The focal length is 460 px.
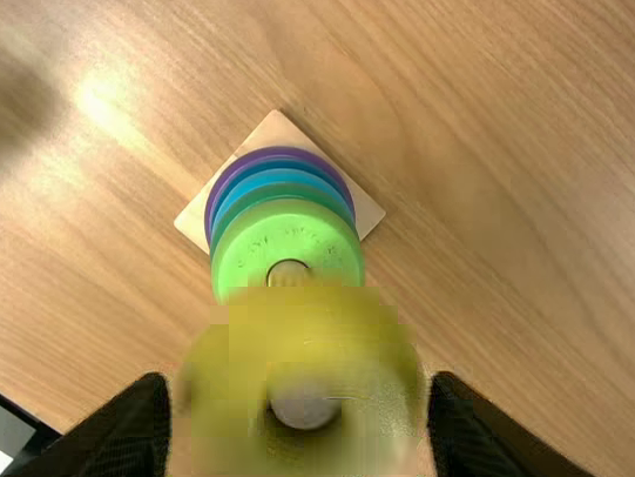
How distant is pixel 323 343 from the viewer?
7.8cm

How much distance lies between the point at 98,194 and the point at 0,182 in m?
0.054

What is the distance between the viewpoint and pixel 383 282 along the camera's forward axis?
0.936ft

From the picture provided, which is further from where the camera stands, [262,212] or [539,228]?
[539,228]

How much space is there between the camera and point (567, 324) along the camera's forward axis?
1.005ft

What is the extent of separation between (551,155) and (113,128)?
0.833ft

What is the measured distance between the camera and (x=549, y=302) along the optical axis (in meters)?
0.301

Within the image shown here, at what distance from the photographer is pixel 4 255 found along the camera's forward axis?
0.256 metres

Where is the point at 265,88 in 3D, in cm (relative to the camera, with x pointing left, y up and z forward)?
(2.8, 8.3, 24.9)

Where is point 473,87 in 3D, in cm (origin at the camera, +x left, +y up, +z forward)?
(-8.8, 8.6, 26.0)

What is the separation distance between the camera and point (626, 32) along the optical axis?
0.857 ft

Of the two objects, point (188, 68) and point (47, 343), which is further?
point (47, 343)

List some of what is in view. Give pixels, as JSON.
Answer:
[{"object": "light green ring", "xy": [247, 243]}, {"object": "peg", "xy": [304, 408]}, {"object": "yellow ring", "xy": [304, 342]}]

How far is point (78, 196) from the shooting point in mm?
252

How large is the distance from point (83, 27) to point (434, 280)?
0.246m

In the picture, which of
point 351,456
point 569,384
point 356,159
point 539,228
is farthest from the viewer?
point 569,384

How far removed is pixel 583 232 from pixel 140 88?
0.278 m

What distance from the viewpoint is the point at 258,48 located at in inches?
9.57
